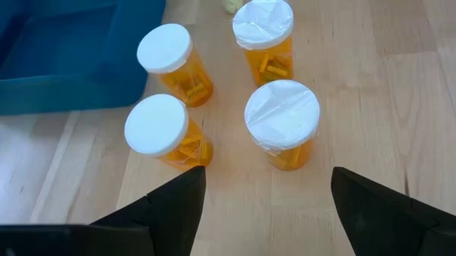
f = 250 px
jaw tip to the dark blue tray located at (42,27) distance: 441 mm.
fingertip centering move for the white cap located at (157,120): Left by 70 mm; up by 10 mm.
jaw tips to the white cap located at (157,120) forward along the approach axis: 65 mm.
